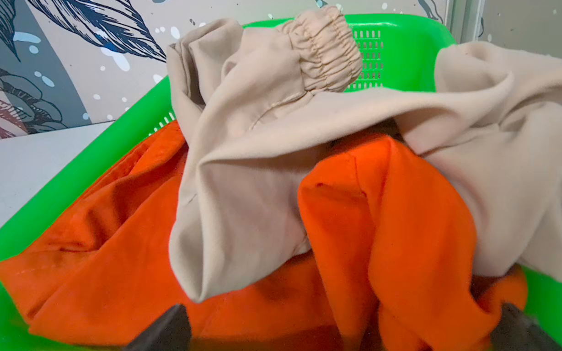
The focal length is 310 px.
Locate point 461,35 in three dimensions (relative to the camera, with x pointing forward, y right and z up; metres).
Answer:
(0.411, 0.276, 0.200)

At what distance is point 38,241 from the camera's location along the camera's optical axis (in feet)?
0.583

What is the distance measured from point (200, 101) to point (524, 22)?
361 mm

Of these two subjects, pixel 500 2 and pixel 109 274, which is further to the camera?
pixel 500 2

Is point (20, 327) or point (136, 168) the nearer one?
point (20, 327)

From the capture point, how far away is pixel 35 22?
44.8cm

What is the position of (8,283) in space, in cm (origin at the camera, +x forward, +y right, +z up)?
(15.7, -10.9, -4.0)

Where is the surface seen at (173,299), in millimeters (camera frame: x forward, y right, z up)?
(148, -43, -48)

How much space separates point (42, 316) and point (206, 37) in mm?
179

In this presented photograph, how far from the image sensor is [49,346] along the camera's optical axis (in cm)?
14.7

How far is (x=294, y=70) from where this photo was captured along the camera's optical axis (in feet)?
0.613

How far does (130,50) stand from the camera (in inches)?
18.36

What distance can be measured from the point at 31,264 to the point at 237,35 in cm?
18.0

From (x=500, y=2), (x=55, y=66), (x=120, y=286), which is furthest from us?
(x=55, y=66)

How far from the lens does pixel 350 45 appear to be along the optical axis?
0.188m

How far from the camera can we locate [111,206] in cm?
18.5

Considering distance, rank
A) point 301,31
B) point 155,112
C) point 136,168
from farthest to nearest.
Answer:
1. point 155,112
2. point 136,168
3. point 301,31

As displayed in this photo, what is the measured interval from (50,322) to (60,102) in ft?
1.494

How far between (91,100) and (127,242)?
42.3 centimetres

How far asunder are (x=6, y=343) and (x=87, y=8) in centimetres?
41.7

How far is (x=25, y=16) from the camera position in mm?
444

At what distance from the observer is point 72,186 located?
8.43 inches

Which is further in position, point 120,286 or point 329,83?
point 329,83
